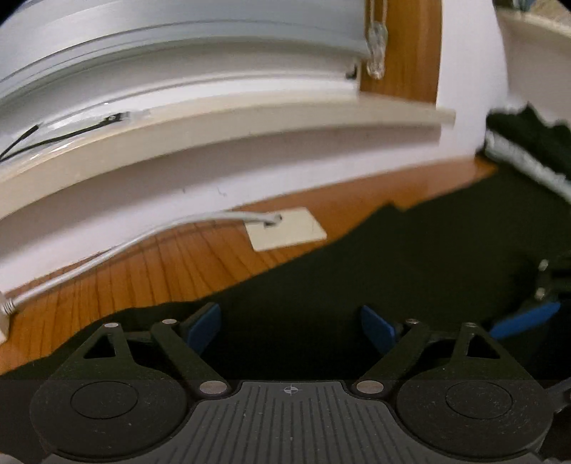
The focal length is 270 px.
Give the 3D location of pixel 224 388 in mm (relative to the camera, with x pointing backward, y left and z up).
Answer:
(-64, 18, -38)

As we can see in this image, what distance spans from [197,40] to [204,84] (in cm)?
6.6

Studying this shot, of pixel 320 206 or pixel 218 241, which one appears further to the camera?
pixel 320 206

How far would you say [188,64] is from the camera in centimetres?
24.5

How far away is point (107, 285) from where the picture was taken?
0.183 metres

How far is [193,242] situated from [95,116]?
7.06 inches

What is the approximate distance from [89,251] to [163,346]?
205 millimetres

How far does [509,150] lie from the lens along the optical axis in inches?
20.50

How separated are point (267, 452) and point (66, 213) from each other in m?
0.258

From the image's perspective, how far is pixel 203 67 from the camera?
25.8 cm

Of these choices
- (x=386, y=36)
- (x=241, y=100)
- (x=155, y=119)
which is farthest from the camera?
(x=386, y=36)

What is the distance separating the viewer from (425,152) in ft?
1.449

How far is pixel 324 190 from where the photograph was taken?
0.344 m

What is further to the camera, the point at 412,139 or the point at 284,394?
the point at 412,139

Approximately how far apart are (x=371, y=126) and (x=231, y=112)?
0.224m

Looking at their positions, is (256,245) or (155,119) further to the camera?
(256,245)

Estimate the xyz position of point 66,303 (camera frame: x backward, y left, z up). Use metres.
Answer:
(-0.160, 0.182, -0.045)

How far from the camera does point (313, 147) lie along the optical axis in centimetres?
30.6

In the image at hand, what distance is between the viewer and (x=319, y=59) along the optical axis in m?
0.323

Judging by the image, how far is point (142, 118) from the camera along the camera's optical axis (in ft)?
0.581

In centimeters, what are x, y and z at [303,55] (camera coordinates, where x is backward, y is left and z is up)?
(-30.3, -1.5, 26.3)

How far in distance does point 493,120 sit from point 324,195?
61.7 centimetres

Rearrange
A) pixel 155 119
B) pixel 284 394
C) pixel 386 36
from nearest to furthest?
1. pixel 284 394
2. pixel 155 119
3. pixel 386 36
